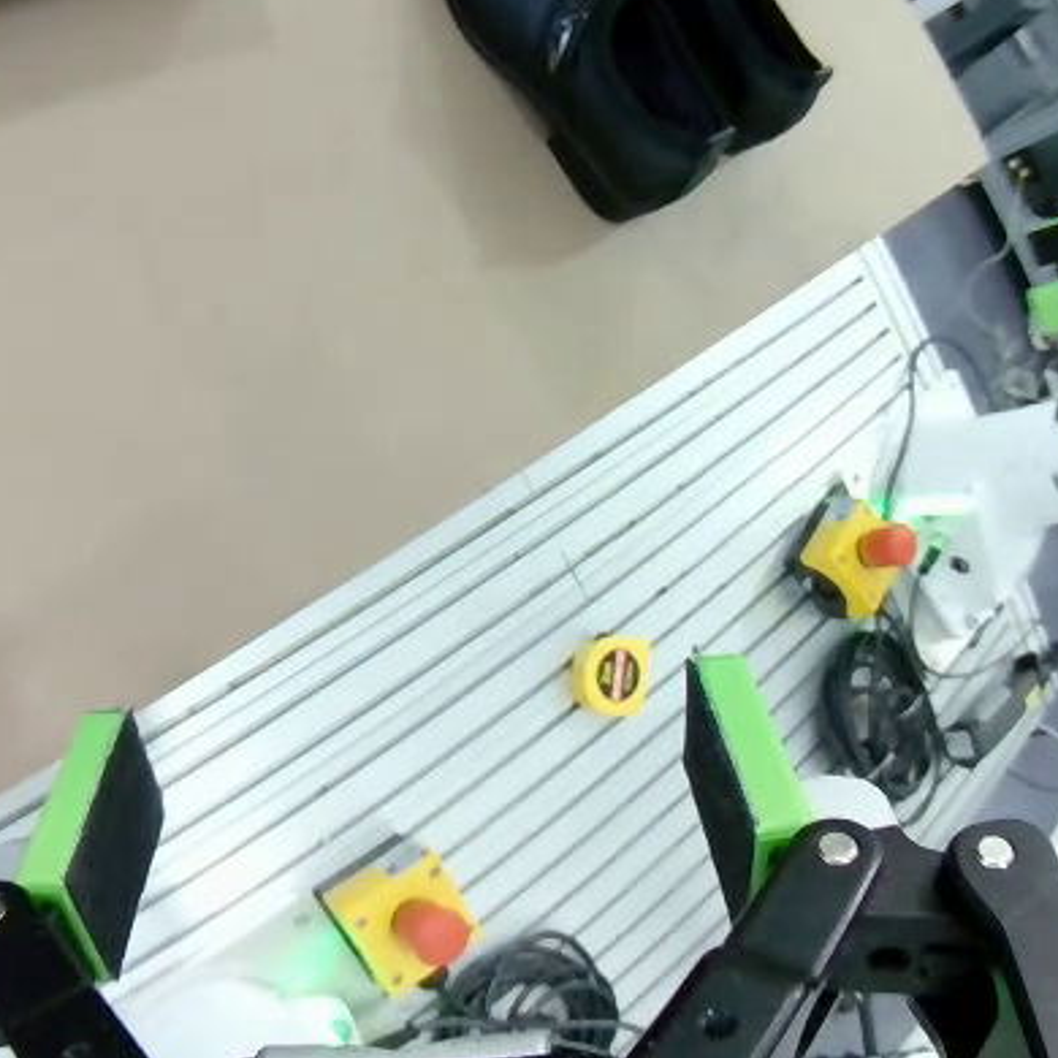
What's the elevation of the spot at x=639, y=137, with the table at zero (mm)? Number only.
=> 68
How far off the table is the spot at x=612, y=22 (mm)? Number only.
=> 78
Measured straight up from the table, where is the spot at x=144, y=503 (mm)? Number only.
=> 0
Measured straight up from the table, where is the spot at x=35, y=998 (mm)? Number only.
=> 365
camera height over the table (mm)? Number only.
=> 481
